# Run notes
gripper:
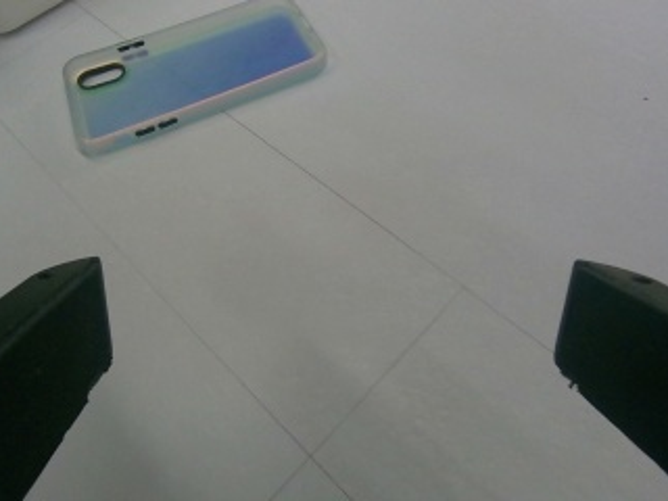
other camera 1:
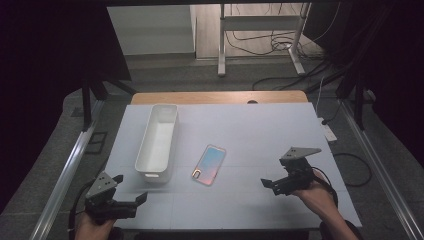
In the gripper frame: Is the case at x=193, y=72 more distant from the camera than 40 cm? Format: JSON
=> {"answer": false}
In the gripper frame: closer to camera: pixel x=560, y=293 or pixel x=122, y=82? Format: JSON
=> {"answer": "pixel x=560, y=293"}
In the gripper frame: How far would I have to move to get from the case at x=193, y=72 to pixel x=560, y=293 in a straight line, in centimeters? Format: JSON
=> {"answer_cm": 22.6}
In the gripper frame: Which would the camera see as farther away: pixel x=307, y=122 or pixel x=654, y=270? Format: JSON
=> {"answer": "pixel x=307, y=122"}
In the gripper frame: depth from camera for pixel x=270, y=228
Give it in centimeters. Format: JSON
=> {"answer_cm": 21.3}
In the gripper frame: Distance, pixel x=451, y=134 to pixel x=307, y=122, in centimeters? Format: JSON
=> {"answer_cm": 7.4}
